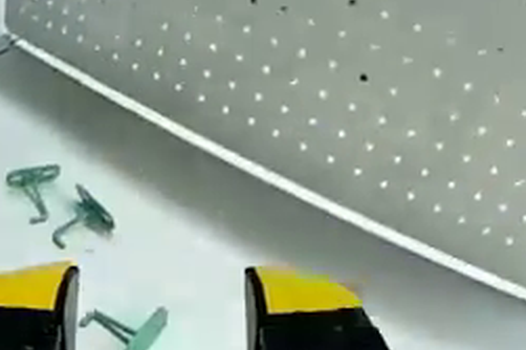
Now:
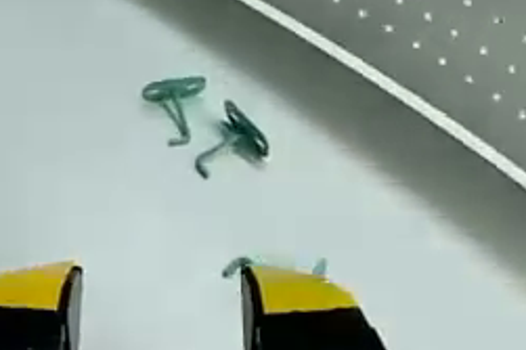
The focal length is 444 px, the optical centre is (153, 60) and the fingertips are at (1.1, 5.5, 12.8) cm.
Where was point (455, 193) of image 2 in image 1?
[296, 245]
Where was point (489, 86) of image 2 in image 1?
[324, 152]
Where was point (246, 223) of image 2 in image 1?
[99, 285]
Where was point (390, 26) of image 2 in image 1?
[227, 106]
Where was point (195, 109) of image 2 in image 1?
[51, 192]
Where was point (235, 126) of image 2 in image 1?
[86, 205]
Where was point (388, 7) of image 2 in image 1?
[224, 89]
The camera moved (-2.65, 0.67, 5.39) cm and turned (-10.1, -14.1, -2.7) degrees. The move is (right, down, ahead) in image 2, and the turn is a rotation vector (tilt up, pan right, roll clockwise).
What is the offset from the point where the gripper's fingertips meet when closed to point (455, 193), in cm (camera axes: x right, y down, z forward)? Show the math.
Match in image 1: (296, 245)
Lens distortion: too large to triangulate
Estimated depth: about 24.4 cm
Right of the camera: about 20.8 cm
Down from the camera: about 9.2 cm
From the fingertips = (right, down, depth) - fingertips = (20.8, 9.2, 24.4) - (1.1, 5.5, 12.8) = (19.7, 3.7, 11.6) cm
Between the fingers? no
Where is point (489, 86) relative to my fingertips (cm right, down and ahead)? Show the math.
Match in image 1: (324, 152)
Lens distortion: too large to triangulate
Estimated depth: about 25.4 cm
Right of the camera: about 24.3 cm
Down from the camera: about 1.9 cm
From the fingertips = (right, down, depth) - fingertips = (24.3, 1.9, 25.4) - (1.1, 5.5, 12.8) = (23.2, -3.6, 12.6) cm
Between the fingers? no
